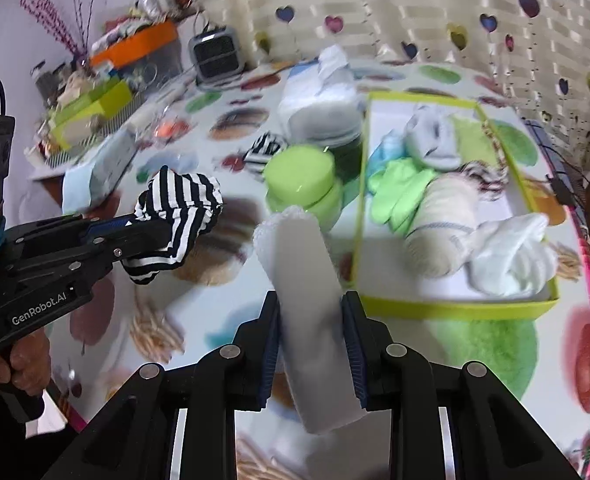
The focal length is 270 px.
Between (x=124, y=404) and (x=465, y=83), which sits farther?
(x=465, y=83)

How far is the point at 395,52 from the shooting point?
1.733 ft

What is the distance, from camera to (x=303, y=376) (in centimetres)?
9.5

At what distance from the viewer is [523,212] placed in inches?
6.77

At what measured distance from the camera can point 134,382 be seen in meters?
0.058

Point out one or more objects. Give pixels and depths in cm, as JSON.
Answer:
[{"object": "green tray", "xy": [455, 310], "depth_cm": 14.4}, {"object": "soft white rolled cloth", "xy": [306, 288], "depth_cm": 10.6}]

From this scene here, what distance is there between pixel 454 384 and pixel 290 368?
62mm

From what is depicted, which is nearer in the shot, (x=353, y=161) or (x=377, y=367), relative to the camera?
(x=377, y=367)

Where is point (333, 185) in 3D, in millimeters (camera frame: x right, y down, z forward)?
(28, -40, 197)

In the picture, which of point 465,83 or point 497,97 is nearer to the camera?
point 497,97

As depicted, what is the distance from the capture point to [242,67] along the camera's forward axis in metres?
0.546

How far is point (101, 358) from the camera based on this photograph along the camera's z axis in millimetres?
186

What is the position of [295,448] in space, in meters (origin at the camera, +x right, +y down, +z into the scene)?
(-0.002, 0.129, 0.130)

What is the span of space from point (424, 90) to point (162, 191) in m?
0.429

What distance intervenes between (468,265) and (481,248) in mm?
31

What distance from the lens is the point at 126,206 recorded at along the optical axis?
0.311m

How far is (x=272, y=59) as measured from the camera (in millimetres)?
607

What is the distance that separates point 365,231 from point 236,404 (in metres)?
0.180
